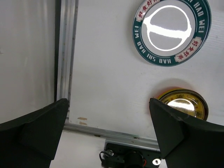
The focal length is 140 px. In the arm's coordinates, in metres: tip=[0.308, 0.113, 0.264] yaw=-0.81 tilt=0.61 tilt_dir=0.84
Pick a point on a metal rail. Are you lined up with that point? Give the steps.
Metal rail: at (66, 53)
Going straight down, the gripper lands at: (116, 67)
Gap right in the picture ≈ -0.144 m
Gap up in the picture ≈ 0.042 m
Picture right, in the arm's axes = (cos(yaw), sin(yaw)) = (cos(-0.81), sin(-0.81)) = (0.689, -0.724)
Picture up, in the arm's axes = (-sin(yaw), cos(yaw)) = (0.724, 0.689)
Move = gap right * picture right + gap up * picture up = -0.144 * (0.689, -0.724) + 0.042 * (0.724, 0.689) = (-0.069, 0.133) m
Target = tip + move = (0.308, 0.113) + (-0.069, 0.133) = (0.239, 0.246) m
Distance to move = sqrt((-0.069)^2 + 0.133^2) = 0.150 m
Lined up (within 0.02 m)? 0.150 >= 0.02, so no
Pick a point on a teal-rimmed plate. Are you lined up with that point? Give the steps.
Teal-rimmed plate: at (171, 31)
Going straight down, the gripper lands at: (116, 67)
Gap right in the picture ≈ 0.139 m
Gap up in the picture ≈ 0.091 m
Picture right, in the arm's axes = (cos(yaw), sin(yaw)) = (cos(-0.81), sin(-0.81)) = (0.689, -0.724)
Picture up, in the arm's axes = (-sin(yaw), cos(yaw)) = (0.724, 0.689)
Move = gap right * picture right + gap up * picture up = 0.139 * (0.689, -0.724) + 0.091 * (0.724, 0.689) = (0.162, -0.038) m
Target = tip + move = (0.308, 0.113) + (0.162, -0.038) = (0.470, 0.075) m
Distance to move = sqrt(0.162^2 + (-0.038)^2) = 0.166 m
Lined up (within 0.02 m)? 0.166 >= 0.02, so no
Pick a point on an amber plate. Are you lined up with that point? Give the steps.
Amber plate: at (182, 104)
Going straight down, the gripper lands at: (116, 67)
Gap right in the picture ≈ 0.191 m
Gap up in the picture ≈ -0.106 m
Picture right, in the arm's axes = (cos(yaw), sin(yaw)) = (cos(-0.81), sin(-0.81)) = (0.689, -0.724)
Picture up, in the arm's axes = (-sin(yaw), cos(yaw)) = (0.724, 0.689)
Move = gap right * picture right + gap up * picture up = 0.191 * (0.689, -0.724) + (-0.106) * (0.724, 0.689) = (0.055, -0.211) m
Target = tip + move = (0.308, 0.113) + (0.055, -0.211) = (0.363, -0.098) m
Distance to move = sqrt(0.055^2 + (-0.211)^2) = 0.218 m
Lined up (within 0.02 m)? 0.218 >= 0.02, so no
